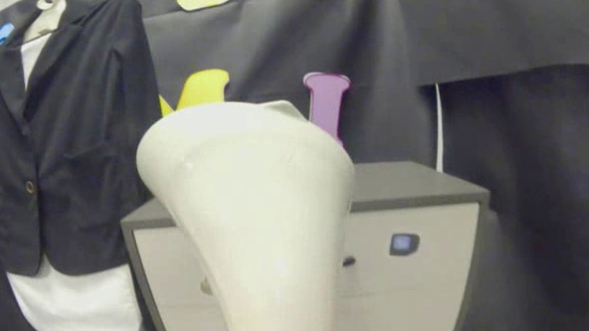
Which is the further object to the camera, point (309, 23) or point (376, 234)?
point (309, 23)

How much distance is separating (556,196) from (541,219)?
0.267 ft

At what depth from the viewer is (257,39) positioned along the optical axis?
944 mm

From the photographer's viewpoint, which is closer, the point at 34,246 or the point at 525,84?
the point at 34,246

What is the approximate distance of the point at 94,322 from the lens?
455 millimetres

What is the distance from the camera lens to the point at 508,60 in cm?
55.4

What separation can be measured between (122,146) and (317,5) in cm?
82.1

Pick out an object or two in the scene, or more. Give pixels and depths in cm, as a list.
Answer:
- hanging jacket (66, 140): 47.9 cm

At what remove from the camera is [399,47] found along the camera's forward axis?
37.13 inches

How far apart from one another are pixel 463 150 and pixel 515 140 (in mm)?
226

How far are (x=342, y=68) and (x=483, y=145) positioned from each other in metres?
0.511

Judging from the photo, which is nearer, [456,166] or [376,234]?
[376,234]

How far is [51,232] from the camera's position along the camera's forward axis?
460 millimetres

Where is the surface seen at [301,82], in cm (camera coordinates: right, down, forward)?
(2.4, -30.8, 99.0)

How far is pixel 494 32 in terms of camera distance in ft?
1.856

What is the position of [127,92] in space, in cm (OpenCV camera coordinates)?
(-29.7, -16.6, 51.5)

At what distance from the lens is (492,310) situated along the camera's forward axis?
0.708 metres

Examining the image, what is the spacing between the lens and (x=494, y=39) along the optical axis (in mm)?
573
